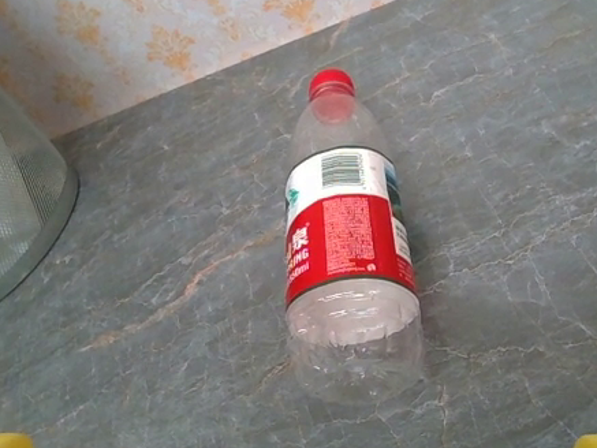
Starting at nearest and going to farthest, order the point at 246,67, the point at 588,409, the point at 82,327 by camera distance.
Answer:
the point at 588,409 < the point at 82,327 < the point at 246,67

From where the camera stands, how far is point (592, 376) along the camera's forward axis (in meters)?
0.220

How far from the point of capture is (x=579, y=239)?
26.3 cm

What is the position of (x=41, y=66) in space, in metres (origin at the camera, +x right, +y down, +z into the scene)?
(-0.285, -0.174, 0.602)

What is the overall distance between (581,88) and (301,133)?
0.171 m

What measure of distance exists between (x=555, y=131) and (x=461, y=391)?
0.546 ft

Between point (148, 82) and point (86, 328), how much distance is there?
1.014 feet

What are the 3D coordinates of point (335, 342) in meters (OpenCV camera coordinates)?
(0.017, 0.053, 0.237)

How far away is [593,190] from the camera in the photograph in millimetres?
277

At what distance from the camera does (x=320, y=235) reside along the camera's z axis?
0.262 m

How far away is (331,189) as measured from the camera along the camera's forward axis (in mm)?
280

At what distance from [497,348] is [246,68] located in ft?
1.275

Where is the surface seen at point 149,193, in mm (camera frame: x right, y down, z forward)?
(-132, -27, 477)

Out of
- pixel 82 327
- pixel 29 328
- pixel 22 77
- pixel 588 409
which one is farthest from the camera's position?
pixel 22 77

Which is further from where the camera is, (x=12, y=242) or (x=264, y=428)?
(x=12, y=242)

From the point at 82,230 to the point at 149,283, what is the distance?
5.34 inches

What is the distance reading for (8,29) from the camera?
22.50 inches

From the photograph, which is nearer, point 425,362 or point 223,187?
point 425,362

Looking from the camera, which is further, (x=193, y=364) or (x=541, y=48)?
(x=541, y=48)

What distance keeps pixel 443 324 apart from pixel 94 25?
47.6 cm

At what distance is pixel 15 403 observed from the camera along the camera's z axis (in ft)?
1.253

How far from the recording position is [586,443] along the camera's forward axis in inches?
3.38

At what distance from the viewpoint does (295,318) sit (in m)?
0.246
